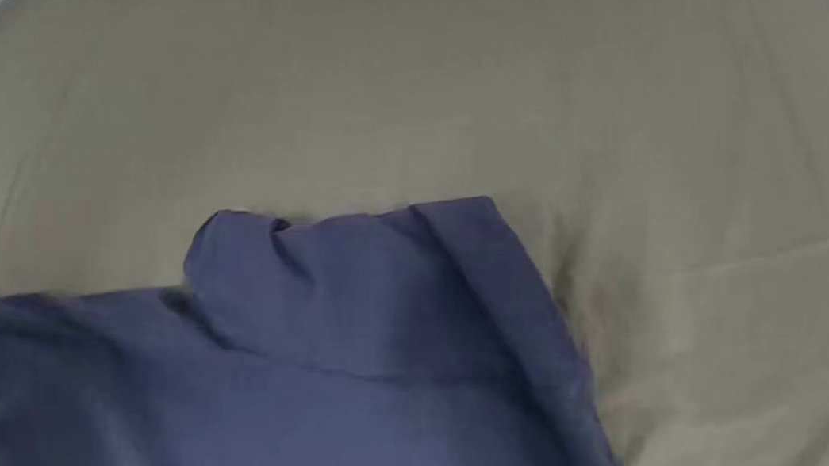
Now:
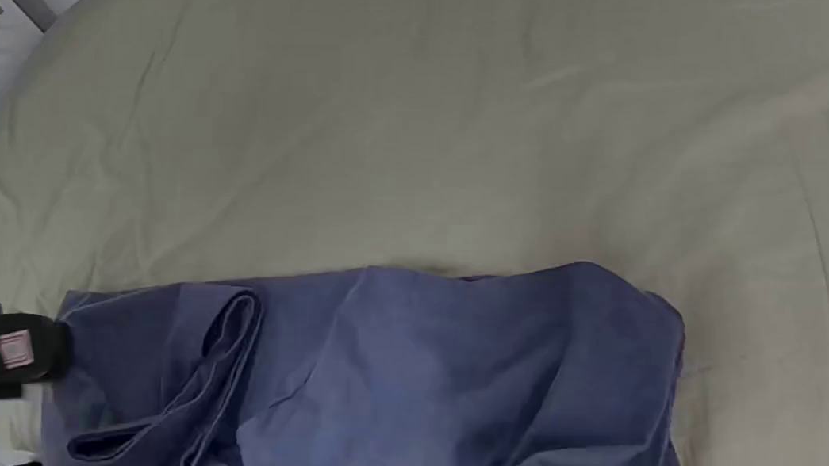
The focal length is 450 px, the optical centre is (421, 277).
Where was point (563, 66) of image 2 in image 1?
[617, 386]
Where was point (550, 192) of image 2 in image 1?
out of view
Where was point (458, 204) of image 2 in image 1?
out of view
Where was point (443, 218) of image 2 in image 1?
out of view
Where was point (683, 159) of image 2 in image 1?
out of view
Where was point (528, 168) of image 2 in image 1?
out of view
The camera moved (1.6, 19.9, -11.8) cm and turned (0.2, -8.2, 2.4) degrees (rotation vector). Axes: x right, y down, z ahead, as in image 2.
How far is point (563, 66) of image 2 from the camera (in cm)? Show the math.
Same point in image 1: (617, 386)
Lens distortion: too large to triangulate
Depth ≈ 29.4 cm
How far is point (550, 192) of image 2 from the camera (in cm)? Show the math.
Same point in image 1: out of view, so can't triangulate
Depth ≈ 25.6 cm
